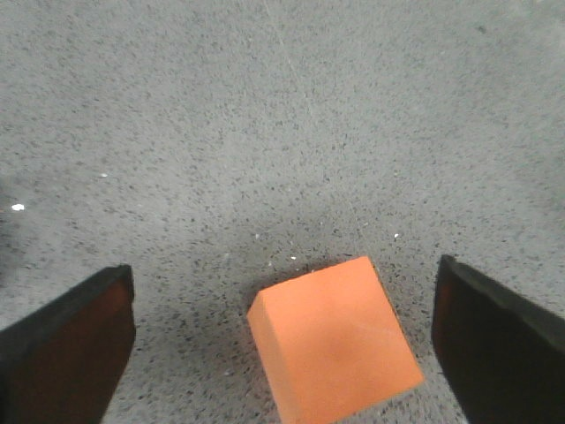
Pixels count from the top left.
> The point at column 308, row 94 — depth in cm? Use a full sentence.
The distance between the lens and the point at column 308, row 94 is 34.7 cm.
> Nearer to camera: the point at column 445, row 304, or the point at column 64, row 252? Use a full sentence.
The point at column 445, row 304 and the point at column 64, row 252 differ in depth, and the closer of them is the point at column 445, row 304.
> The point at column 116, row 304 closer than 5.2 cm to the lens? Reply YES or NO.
NO
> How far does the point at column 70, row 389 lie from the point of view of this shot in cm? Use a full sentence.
The camera sees the point at column 70, row 389 at a depth of 7.4 cm.
